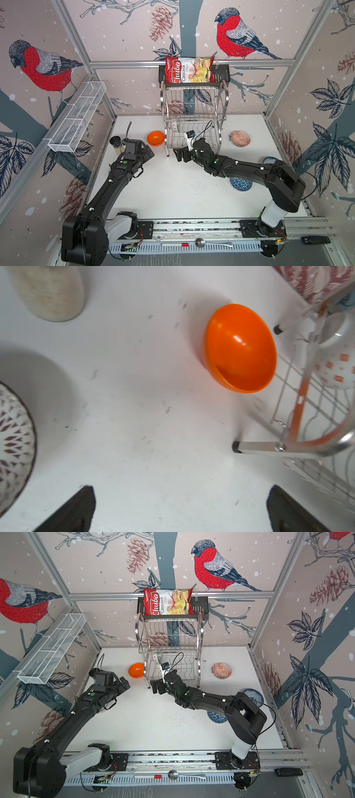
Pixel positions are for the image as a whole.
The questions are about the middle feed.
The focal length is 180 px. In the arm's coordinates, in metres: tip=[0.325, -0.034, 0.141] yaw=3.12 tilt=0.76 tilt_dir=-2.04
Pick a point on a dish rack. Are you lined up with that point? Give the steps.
Dish rack: pixel (338, 441)
Spot straight below the gripper: (136, 460)
Offset right in the image ~ 0.139 m
Offset up in the image ~ 0.022 m
Image right, in the arm's axes = (cos(yaw), sin(yaw)) = (cos(3.12), sin(3.12)) = (-1.000, 0.022)
Image up, in the arm's axes = (-sin(yaw), cos(yaw)) = (-0.022, -1.000)
Move = offset right * image right + offset up * image up = 0.139 * (-1.000, 0.022) + 0.022 * (-0.022, -1.000) = (-0.139, -0.019) m
Goal = tip + move = (0.325, -0.034) + (-0.139, -0.019) = (0.186, -0.053) m
Distance to move = sqrt((-0.139)**2 + (-0.019)**2) = 0.140 m
Lined up (within 0.02 m)? 0.140 >= 0.02, so no
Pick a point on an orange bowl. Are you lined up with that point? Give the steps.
Orange bowl: pixel (239, 347)
Spot straight below the gripper: (136, 460)
Offset right in the image ~ 0.142 m
Offset up in the image ~ 0.147 m
Image right, in the arm's axes = (cos(yaw), sin(yaw)) = (cos(3.12), sin(3.12)) = (-1.000, 0.022)
Image up, in the arm's axes = (-sin(yaw), cos(yaw)) = (-0.022, -1.000)
Move = offset right * image right + offset up * image up = 0.142 * (-1.000, 0.022) + 0.147 * (-0.022, -1.000) = (-0.145, -0.144) m
Goal = tip + move = (0.325, -0.034) + (-0.145, -0.144) = (0.180, -0.178) m
Distance to move = sqrt((-0.145)**2 + (-0.144)**2) = 0.204 m
Lined up (within 0.02 m)? 0.204 >= 0.02, so no
